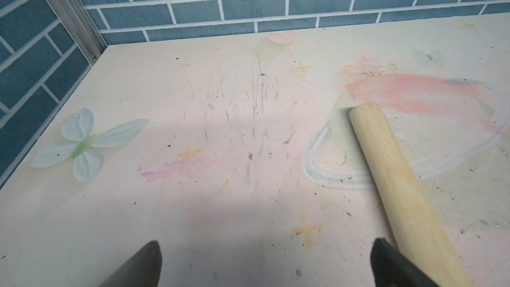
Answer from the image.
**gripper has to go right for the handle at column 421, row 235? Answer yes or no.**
Yes.

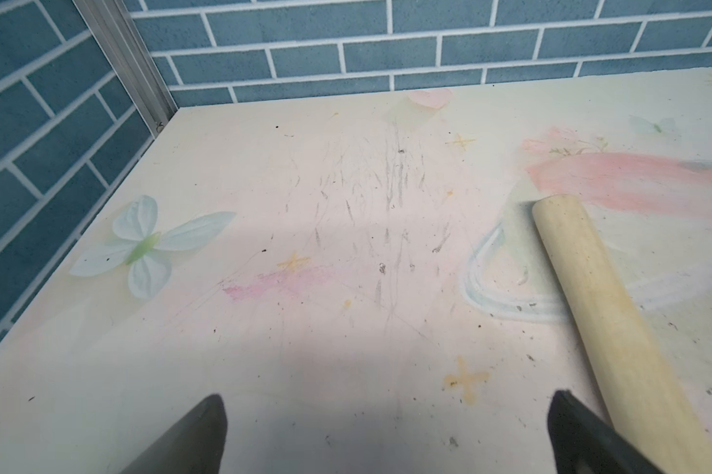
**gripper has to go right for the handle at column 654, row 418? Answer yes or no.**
Yes.

